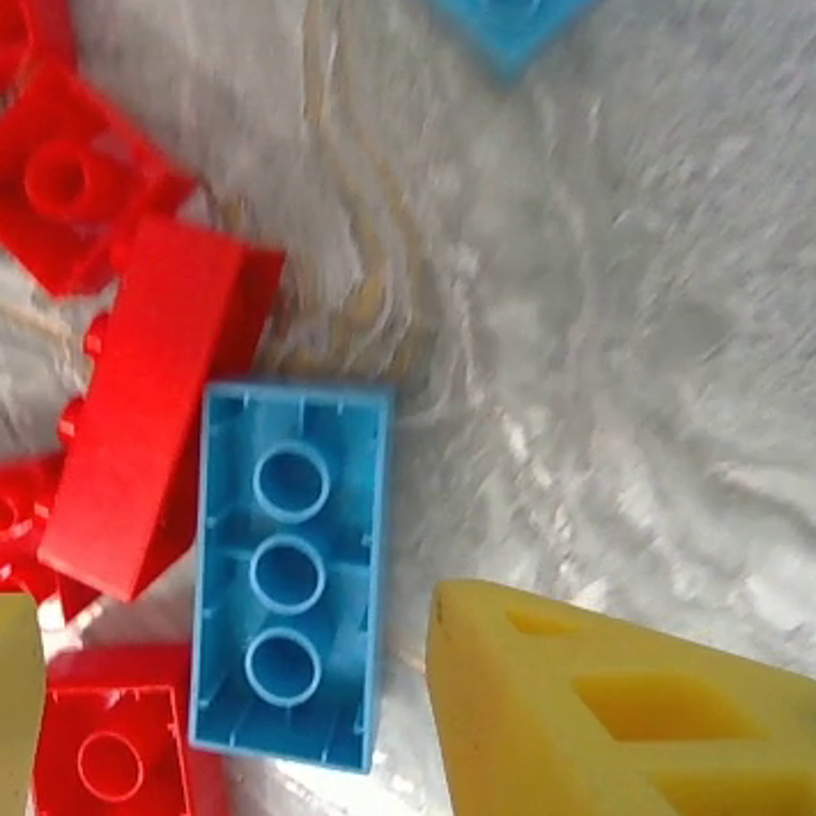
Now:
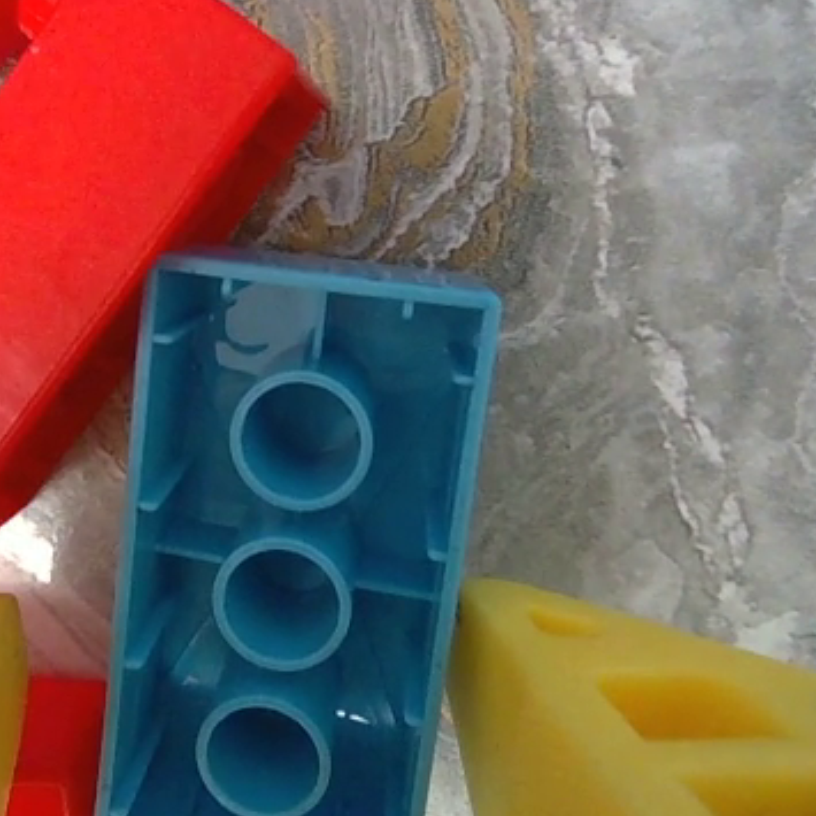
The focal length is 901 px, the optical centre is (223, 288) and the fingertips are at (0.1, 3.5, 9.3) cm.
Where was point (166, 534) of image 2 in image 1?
[223, 541]
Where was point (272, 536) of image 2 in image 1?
[280, 536]
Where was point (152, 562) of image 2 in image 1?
[216, 556]
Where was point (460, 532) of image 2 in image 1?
[378, 527]
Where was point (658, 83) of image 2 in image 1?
[491, 267]
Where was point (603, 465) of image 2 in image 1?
[483, 493]
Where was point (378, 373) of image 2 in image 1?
[333, 442]
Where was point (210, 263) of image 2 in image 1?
[240, 386]
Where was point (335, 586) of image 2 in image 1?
[314, 562]
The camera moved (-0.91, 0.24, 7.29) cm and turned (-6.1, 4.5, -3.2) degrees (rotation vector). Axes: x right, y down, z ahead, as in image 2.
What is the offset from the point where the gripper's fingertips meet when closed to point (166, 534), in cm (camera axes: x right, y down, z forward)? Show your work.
Match in image 1: (223, 541)
Lens distortion: small
Without the rotation = (223, 541) rotated by (6.1, -4.5, 3.2) degrees = (142, 439)
Parallax in y = 439 − 534 = -95 px
Pixels from centre = 439 − 288 = 151 px
Depth = (focal length × move down − pixels from centre × move ahead) / parallax = (901 × 0.24 − 151 × 7.29) / (-95) = (216.24 − 1100.79) / (-95) = -884.55 / (-95) = 9.3 cm
Right of the camera = (x − centre x) × depth / focal length = (166 − 223) × 9.3 / 901 = -0.6 cm
Down from the camera = (y − centre y) × depth / focal length = (534 − 288) × 9.3 / 901 = 2.5 cm
Offset = (right, down, depth) − fingertips = (-0.6, 2.5, 9.3) − (0.1, 3.5, 9.3) = (-0.7, -1.0, 0.0) cm
Between the fingers? yes
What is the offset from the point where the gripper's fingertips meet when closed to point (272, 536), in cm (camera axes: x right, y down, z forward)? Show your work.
Match in image 1: (280, 536)
Lens distortion: small
Without the rotation = (280, 536) rotated by (6.1, -4.5, 3.2) degrees = (198, 436)
Parallax in y = 436 − 536 = -100 px
Pixels from centre = 436 − 288 = 148 px
Depth = (focal length × move down − pixels from centre × move ahead) / parallax = (901 × 0.24 − 148 × 7.29) / (-100) = (216.24 − 1078.92) / (-100) = -862.68 / (-100) = 8.6 cm
Right of the camera = (x − centre x) × depth / focal length = (272 − 223) × 8.6 / 901 = 0.5 cm
Down from the camera = (y − centre y) × depth / focal length = (536 − 288) × 8.6 / 901 = 2.4 cm
Offset = (right, down, depth) − fingertips = (0.5, 2.4, 8.6) − (0.1, 3.5, 9.3) = (0.4, -1.1, -0.7) cm
Between the fingers? maybe
